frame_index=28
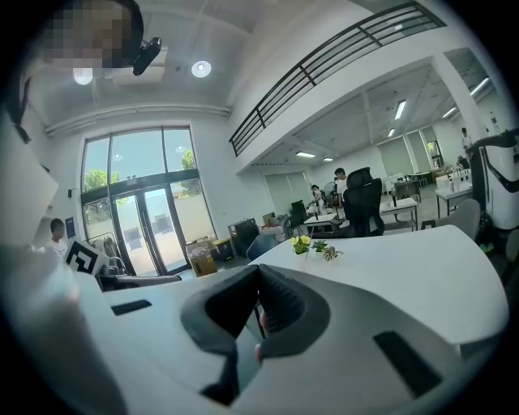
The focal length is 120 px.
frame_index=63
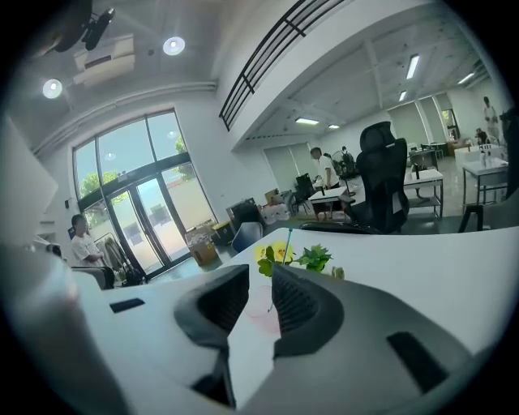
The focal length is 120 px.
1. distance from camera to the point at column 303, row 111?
8.4ft.
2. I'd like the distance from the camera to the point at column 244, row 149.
11.6ft.
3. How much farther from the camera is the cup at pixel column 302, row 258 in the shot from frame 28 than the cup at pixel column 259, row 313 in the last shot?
1.0ft.
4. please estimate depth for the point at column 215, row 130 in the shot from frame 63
10.1ft.
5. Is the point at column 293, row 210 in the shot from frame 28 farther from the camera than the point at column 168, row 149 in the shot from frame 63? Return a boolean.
True
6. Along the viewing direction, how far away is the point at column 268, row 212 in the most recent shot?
10.0ft.
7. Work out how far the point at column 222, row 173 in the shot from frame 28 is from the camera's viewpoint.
11.6ft.
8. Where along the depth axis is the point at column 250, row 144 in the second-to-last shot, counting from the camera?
10.0ft.
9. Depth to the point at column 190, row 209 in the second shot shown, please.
9.7ft.
